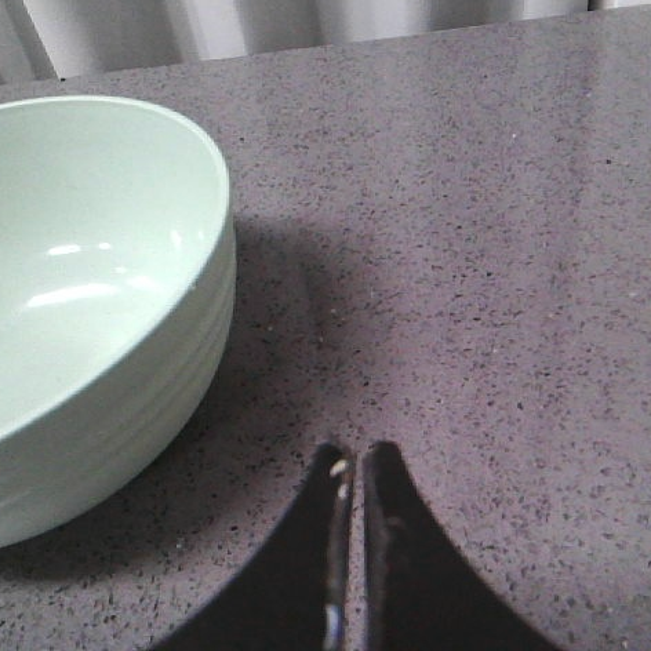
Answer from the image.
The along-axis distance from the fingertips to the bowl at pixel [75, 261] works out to 21.3 cm.
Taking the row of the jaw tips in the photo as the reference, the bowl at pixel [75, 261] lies above it.
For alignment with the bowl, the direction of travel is left.
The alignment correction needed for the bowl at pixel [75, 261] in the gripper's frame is 13.2 cm to the left and 2.3 cm down.
